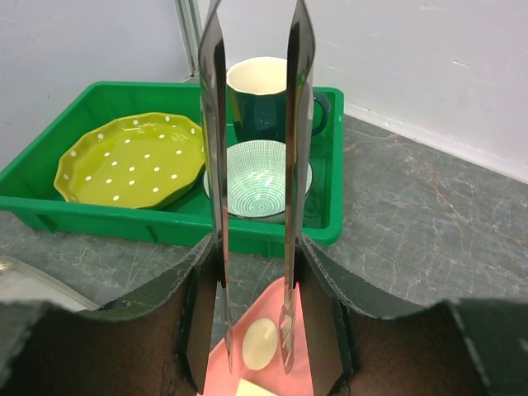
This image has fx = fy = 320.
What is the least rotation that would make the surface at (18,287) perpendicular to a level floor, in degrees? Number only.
89
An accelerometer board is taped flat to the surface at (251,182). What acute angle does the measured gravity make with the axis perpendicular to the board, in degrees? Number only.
33
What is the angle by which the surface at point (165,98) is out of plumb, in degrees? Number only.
8
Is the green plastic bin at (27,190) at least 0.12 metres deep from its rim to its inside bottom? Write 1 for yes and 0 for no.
0
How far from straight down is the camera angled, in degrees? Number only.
42
